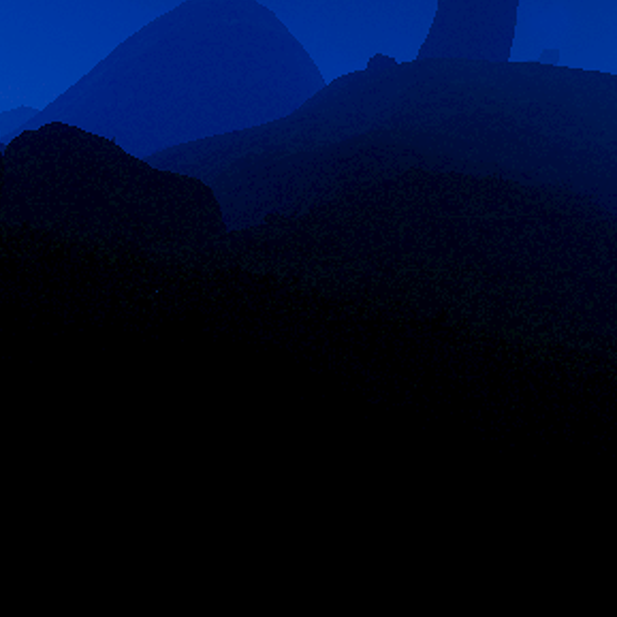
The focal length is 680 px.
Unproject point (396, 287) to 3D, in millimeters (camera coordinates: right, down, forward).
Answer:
(2711, -689, 22821)

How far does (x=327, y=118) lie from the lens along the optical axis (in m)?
74.5

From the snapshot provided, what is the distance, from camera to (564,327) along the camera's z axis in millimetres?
25025

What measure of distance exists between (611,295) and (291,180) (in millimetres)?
24994

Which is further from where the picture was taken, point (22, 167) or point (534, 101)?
point (534, 101)

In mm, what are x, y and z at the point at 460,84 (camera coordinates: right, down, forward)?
(14823, -22580, 72595)

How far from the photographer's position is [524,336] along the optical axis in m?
19.5

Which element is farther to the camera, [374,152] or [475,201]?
[374,152]

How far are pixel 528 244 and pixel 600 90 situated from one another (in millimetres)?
47696

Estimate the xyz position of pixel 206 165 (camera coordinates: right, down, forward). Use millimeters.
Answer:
(-10054, -13973, 66008)

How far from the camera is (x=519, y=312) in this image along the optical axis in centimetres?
2622

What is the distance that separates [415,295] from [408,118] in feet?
142

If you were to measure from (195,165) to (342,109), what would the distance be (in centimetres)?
1880

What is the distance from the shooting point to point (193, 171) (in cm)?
6560

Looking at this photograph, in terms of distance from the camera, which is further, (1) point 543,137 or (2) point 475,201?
(1) point 543,137

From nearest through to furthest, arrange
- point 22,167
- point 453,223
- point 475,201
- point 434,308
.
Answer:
point 434,308
point 22,167
point 453,223
point 475,201

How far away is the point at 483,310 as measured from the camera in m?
24.3

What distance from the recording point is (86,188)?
28808 mm

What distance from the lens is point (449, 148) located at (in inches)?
2137

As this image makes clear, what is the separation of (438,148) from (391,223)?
22.3 metres

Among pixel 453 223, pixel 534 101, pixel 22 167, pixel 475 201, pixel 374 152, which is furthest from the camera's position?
pixel 534 101

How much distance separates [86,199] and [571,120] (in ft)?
168

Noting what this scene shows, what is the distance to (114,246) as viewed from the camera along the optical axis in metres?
21.2
